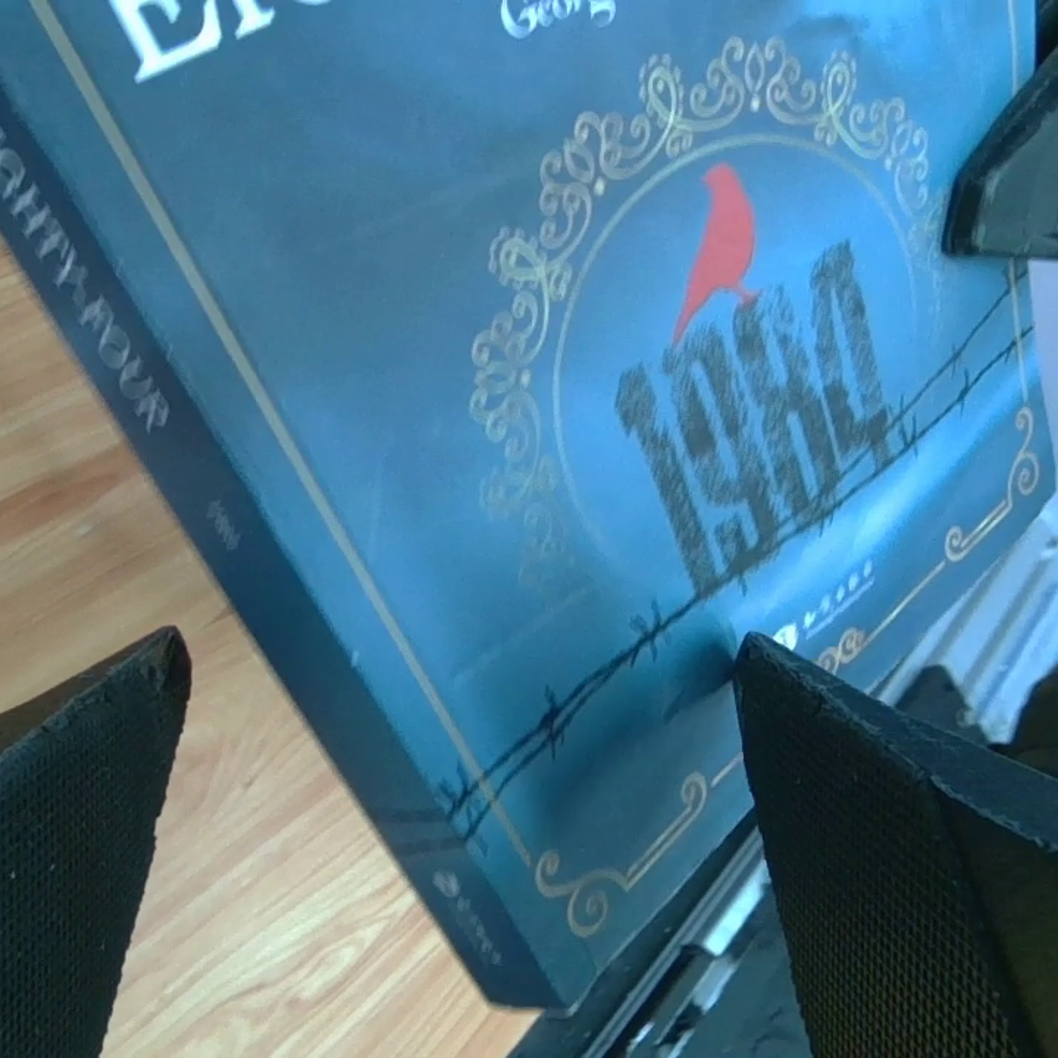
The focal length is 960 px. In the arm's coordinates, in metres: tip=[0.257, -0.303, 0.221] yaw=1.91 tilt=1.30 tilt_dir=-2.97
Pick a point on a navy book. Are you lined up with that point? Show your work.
Navy book: at (563, 379)
Going straight down, the gripper lands at: (458, 659)
Gap right in the image ≈ -0.008 m, ignoring height (the point only appears right of the landing spot because of the viewpoint)
Gap up in the image ≈ 0.027 m
Image right, in the arm's axes = (cos(yaw), sin(yaw)) = (cos(1.91), sin(1.91)) = (-0.333, 0.943)
Image up, in the arm's axes = (-sin(yaw), cos(yaw)) = (-0.943, -0.333)
Move = gap right * image right + gap up * image up = -0.008 * (-0.333, 0.943) + 0.027 * (-0.943, -0.333) = (-0.023, -0.017) m
Target = tip + move = (0.257, -0.303) + (-0.023, -0.017) = (0.234, -0.320) m
Distance to move = sqrt((-0.023)^2 + (-0.017)^2) = 0.029 m
Lined up (within 0.02 m)? 0.029 >= 0.02, so no
